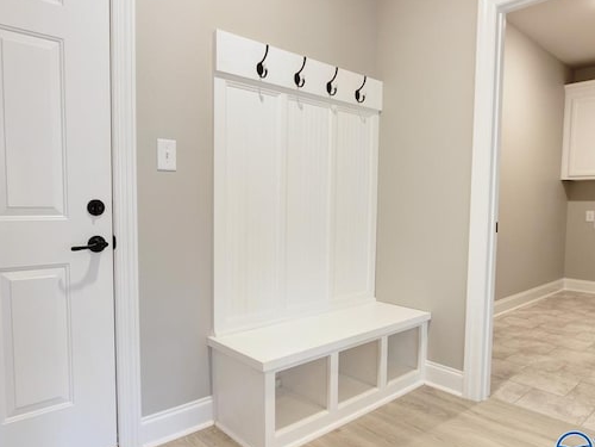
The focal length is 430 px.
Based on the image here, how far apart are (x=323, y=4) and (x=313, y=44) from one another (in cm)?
25

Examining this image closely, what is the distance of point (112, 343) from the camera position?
68.9 inches

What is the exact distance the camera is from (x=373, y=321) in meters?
2.32

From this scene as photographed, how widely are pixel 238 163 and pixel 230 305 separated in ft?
2.21

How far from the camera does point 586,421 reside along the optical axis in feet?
6.64

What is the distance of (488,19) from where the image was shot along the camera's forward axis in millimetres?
2174

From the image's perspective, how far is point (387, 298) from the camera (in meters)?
2.71

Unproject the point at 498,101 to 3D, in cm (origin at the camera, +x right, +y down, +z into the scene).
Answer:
(103, -63, 219)

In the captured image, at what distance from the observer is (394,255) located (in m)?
2.66

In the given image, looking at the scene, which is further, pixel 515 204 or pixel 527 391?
pixel 515 204

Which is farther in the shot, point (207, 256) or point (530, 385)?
point (530, 385)

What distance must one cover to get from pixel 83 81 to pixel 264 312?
4.20ft

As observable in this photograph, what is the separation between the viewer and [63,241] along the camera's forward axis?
1.64 m

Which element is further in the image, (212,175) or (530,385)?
(530,385)

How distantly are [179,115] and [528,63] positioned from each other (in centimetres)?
380

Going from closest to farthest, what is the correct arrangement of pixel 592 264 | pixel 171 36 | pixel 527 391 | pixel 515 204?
pixel 171 36 → pixel 527 391 → pixel 515 204 → pixel 592 264

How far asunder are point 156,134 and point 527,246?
3987 mm

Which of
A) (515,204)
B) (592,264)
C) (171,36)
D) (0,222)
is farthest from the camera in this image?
(592,264)

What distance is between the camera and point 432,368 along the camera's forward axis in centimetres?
246

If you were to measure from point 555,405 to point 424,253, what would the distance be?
3.39 feet

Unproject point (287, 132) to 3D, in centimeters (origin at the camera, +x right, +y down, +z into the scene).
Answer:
(-5, -47, 225)

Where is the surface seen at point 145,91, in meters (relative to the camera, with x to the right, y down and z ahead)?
(-0.61, -0.53, 1.79)

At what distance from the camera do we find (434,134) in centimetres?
243
